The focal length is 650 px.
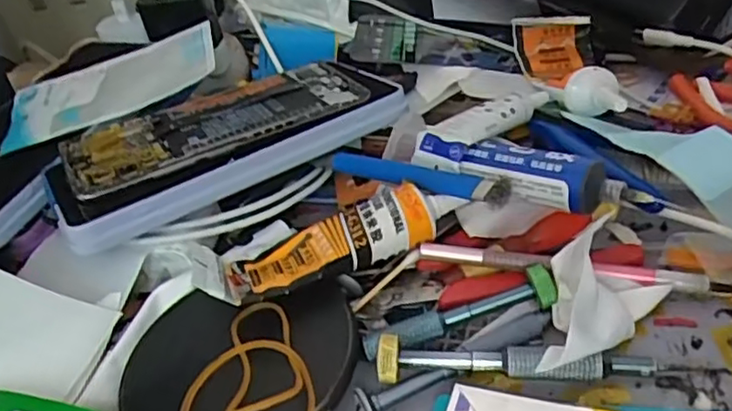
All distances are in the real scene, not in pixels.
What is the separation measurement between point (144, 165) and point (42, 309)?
82 mm

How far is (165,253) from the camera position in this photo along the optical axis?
0.311 meters

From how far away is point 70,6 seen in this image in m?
0.584

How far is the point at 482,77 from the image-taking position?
393 millimetres

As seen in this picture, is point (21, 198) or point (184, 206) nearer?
point (184, 206)

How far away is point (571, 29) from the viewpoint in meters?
0.406

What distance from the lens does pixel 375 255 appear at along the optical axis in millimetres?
285

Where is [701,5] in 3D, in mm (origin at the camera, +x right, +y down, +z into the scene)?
(211, -126, 409)

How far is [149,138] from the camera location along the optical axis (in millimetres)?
349

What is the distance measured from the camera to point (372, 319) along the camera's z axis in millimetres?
286

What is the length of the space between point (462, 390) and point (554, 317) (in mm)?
51

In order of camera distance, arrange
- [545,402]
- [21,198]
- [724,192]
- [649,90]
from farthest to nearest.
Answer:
[649,90], [21,198], [724,192], [545,402]

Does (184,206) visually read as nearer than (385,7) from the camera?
Yes

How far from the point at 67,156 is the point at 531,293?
9.76 inches

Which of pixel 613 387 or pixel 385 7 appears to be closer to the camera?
pixel 613 387

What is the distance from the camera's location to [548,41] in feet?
1.362

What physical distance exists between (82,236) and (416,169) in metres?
0.157

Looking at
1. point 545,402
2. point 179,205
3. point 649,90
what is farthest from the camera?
point 649,90

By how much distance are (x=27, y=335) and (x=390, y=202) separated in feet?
0.558

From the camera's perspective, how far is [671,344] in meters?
0.248

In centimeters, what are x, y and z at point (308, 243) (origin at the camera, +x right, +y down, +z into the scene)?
(-2.6, 1.7, 29.6)

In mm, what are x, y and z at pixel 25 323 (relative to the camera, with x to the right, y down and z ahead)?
(-151, 52, 288)

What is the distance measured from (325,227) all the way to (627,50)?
264mm
